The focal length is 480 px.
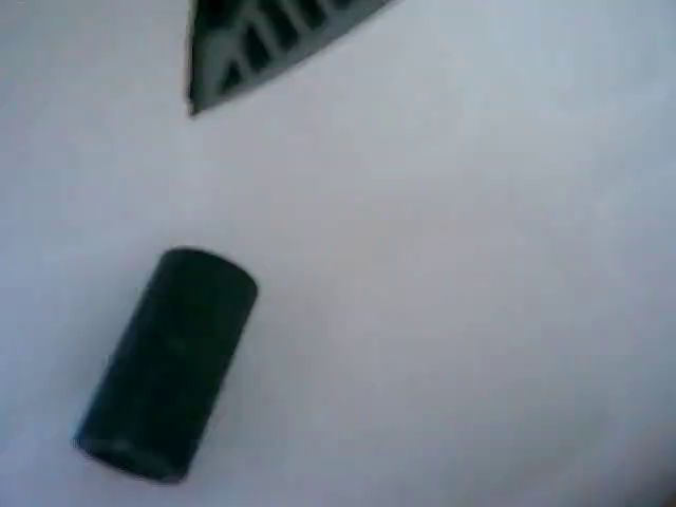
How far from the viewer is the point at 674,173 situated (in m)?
0.167

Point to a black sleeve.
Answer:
(169, 364)
